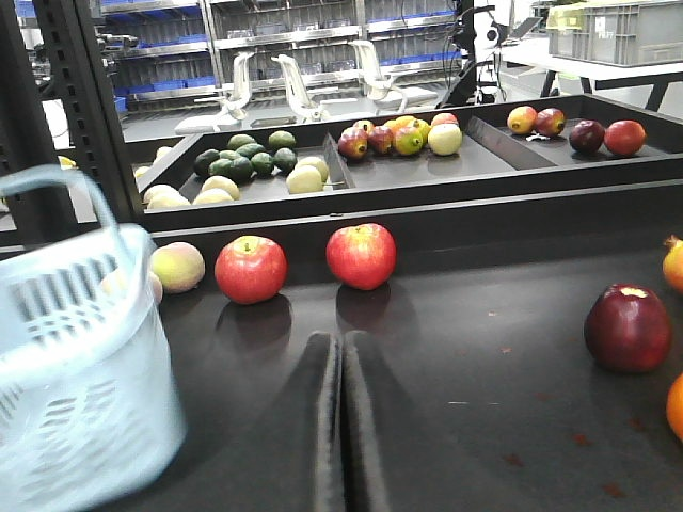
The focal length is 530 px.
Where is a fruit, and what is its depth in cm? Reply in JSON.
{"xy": [626, 328], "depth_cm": 49.4}
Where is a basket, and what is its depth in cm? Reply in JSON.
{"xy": [93, 424], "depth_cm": 39.7}
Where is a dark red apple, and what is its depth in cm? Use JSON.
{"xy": [624, 136], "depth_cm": 114.2}
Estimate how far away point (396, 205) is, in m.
0.933
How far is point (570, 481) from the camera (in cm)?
41.5
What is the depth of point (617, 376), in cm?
52.3
